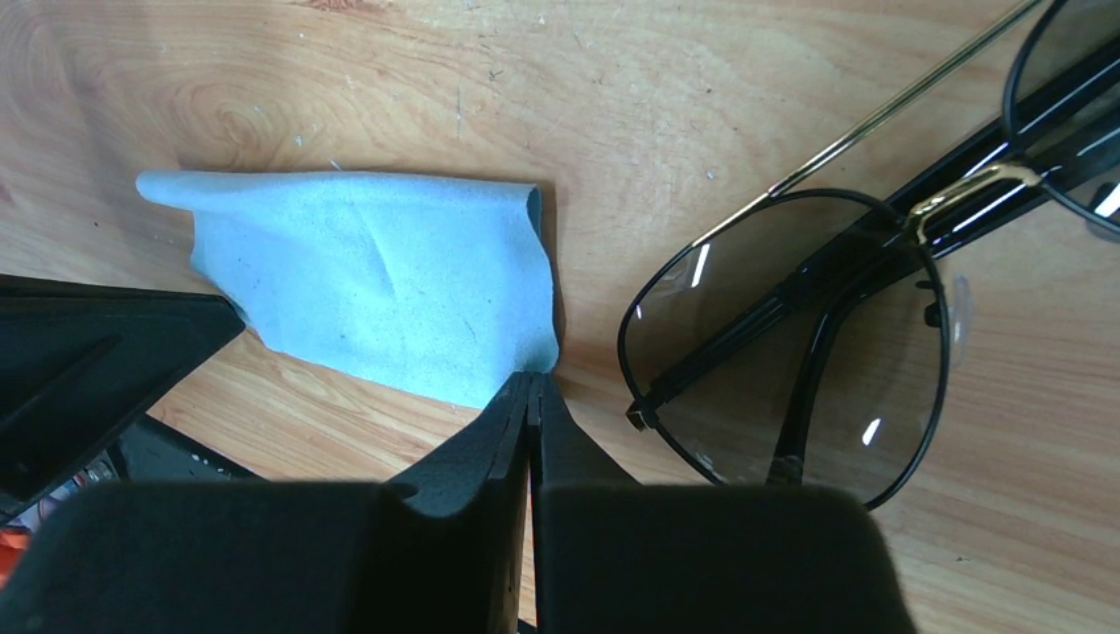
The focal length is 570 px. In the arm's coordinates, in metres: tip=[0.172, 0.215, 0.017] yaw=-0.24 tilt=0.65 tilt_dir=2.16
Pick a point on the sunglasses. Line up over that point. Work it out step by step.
Sunglasses: at (793, 336)
Going straight down, the gripper lands at: (539, 381)
Error right in the image: about 0.060 m
Error up in the image: about 0.030 m
Image right, in the arm's axes = (cos(yaw), sin(yaw)) = (cos(-0.24), sin(-0.24)) = (0.971, -0.238)
Image up, in the arm's axes = (-sin(yaw), cos(yaw)) = (0.238, 0.971)
Move = error right * image right + error up * image up = 0.060 * (0.971, -0.238) + 0.030 * (0.238, 0.971) = (0.065, 0.015) m
Goal = tip + move = (0.172, 0.215) + (0.065, 0.015) = (0.237, 0.230) m
Length of the move = sqrt(0.065^2 + 0.015^2) = 0.067 m
Already lined up (within 0.02 m)? 0.067 >= 0.02, so no
